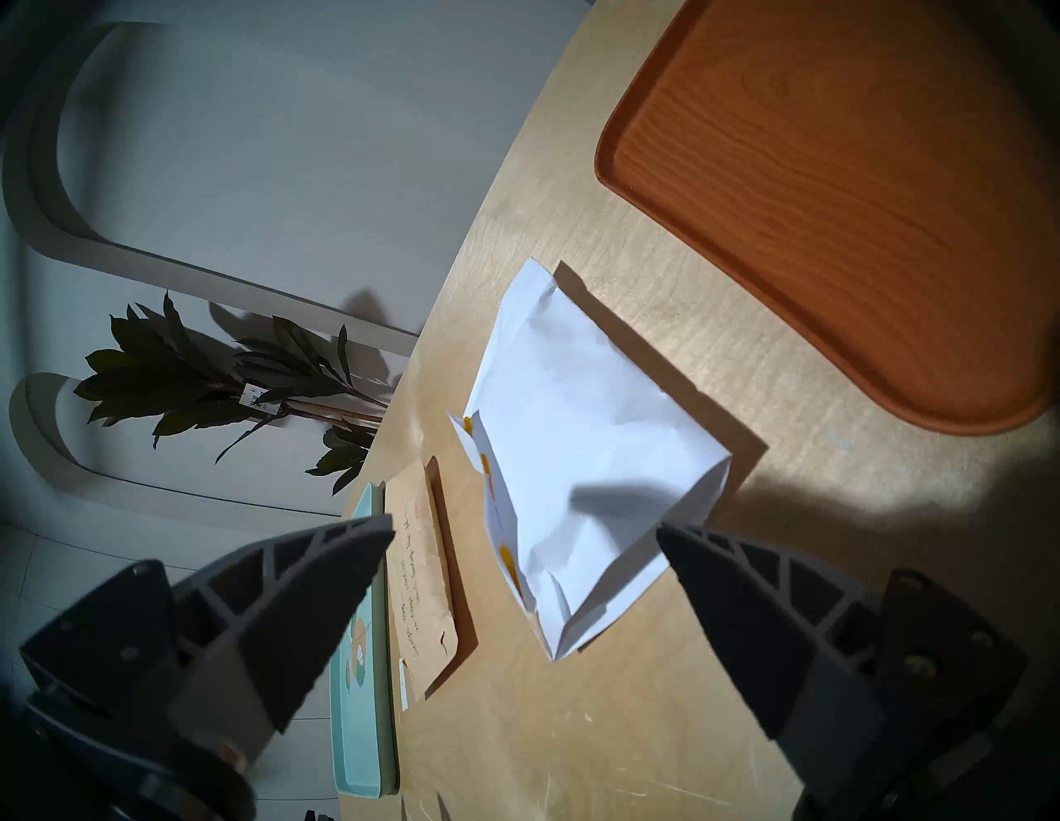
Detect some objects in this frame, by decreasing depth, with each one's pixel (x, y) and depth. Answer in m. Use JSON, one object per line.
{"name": "green leafy plant", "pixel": [157, 367], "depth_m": 1.058}
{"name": "teal tray", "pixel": [364, 750], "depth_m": 0.372}
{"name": "brown paper envelope", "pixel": [420, 595], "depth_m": 0.269}
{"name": "white paper envelope", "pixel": [580, 455], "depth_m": 0.147}

